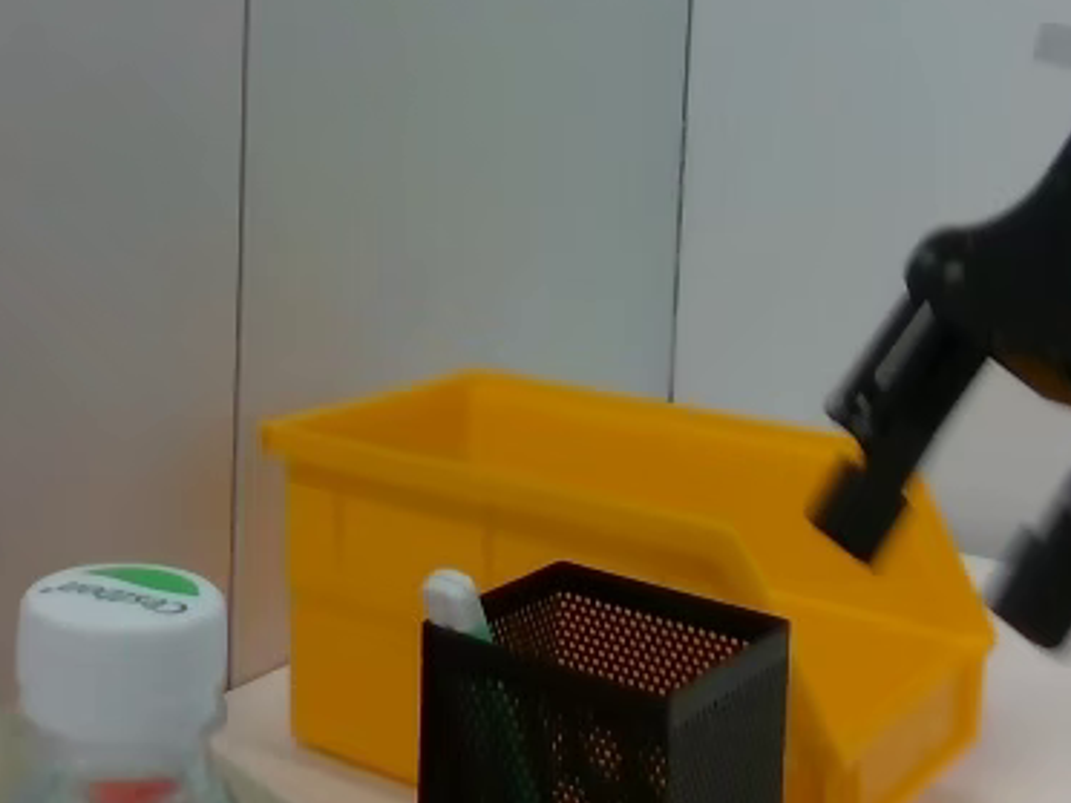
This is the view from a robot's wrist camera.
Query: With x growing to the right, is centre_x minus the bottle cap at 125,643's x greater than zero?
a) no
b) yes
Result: b)
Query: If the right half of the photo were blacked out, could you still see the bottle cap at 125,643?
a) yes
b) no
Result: a)
